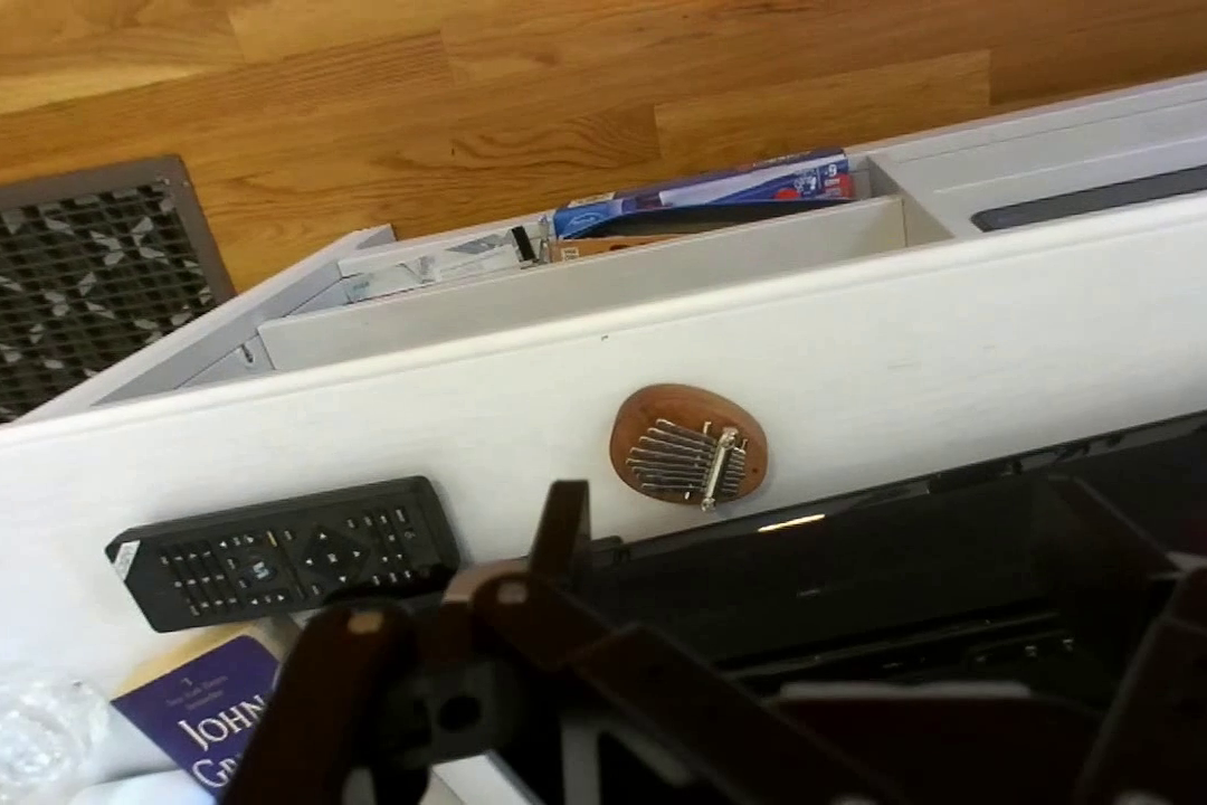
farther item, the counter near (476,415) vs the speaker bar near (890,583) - the counter
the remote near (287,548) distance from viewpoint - 38.3 cm
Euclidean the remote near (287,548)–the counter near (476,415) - 11.0 cm
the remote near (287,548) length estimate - 16.0 cm
